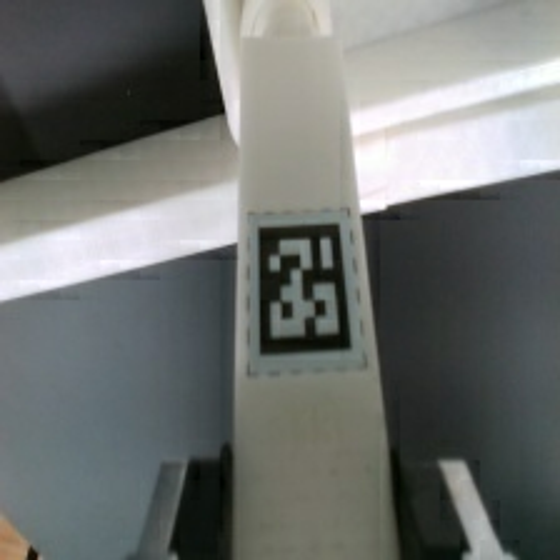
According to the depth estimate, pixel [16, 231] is 18.9 cm from the camera.
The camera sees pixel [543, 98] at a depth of 15.0 cm.
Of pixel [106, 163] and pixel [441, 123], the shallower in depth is pixel [441, 123].
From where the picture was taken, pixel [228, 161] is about 17.4 cm away.
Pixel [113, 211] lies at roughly 17.8 cm from the camera.
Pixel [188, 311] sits 25.1 cm from the camera.
